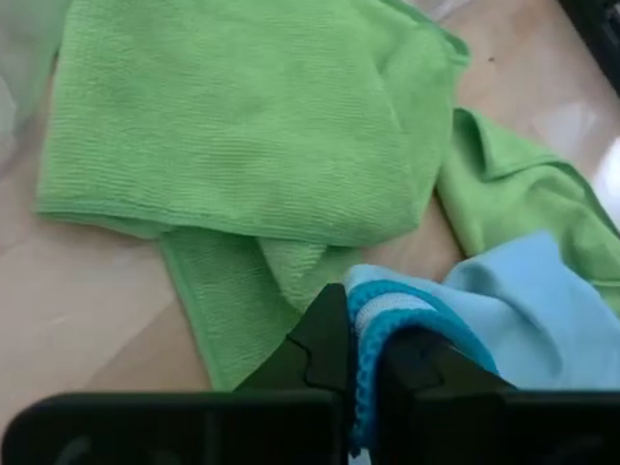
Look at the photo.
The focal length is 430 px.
**Question:** Given the gripper's current pointing direction, how far ahead of the fingertips is the cloth near x=508, y=304, in centimeters? Just the number.
**Answer:** 7.4

**Question:** Robot: what's my move to the green towel near x=248, y=148 in my own frame, on all axes, in centimeters? Just the number. Use signs: + is right and down and forward.
**Answer:** -3.1, -3.2, 5.3

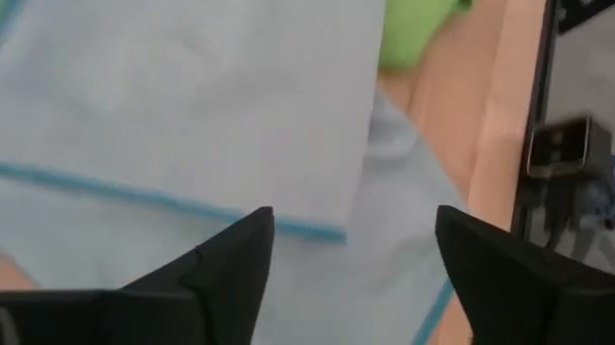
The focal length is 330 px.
**Question:** Given the gripper's current pointing direction, how far ahead of the fingertips is the lime green towel near x=424, y=1, in centimeters? Just the number.
**Answer:** 17.2

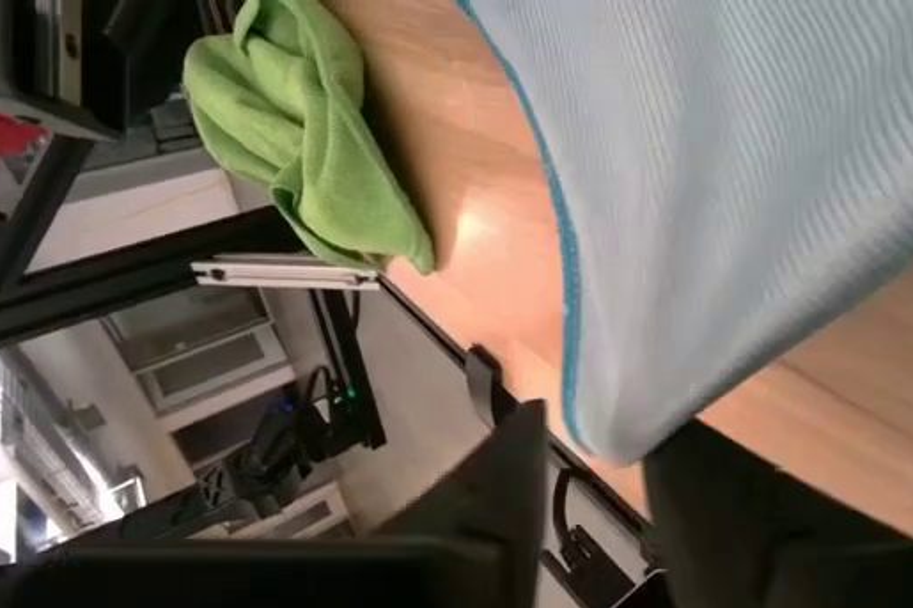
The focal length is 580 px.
**Question:** Given the gripper's current pointing direction, how far ahead of the fingertips is the cloth near x=275, y=73, in centimeters? Just the number.
**Answer:** 26.6

